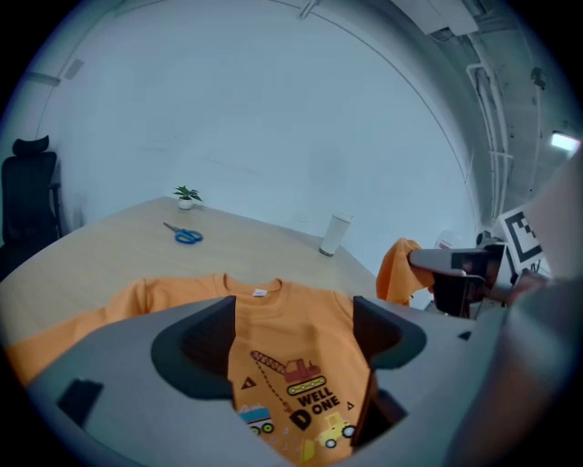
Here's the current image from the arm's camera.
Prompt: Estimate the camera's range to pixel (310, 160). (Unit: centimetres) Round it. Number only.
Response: 64

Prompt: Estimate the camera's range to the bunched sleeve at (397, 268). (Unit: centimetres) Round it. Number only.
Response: 16

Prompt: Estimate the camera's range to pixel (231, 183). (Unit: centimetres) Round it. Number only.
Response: 59

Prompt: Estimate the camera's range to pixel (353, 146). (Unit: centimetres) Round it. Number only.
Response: 65

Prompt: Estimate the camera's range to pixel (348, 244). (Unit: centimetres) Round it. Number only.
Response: 90

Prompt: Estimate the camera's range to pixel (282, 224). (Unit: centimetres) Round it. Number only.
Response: 73

